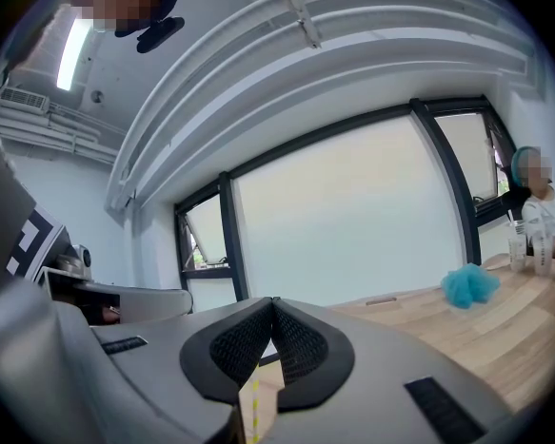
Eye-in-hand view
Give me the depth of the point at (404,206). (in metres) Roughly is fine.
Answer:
0.71 metres
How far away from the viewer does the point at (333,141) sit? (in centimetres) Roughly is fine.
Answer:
92 centimetres
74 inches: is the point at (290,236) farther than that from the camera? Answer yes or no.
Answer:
no
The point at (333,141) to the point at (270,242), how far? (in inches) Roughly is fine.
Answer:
34 inches
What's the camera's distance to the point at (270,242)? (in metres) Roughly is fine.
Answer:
1.06 metres
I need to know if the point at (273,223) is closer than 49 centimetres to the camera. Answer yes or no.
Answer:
no
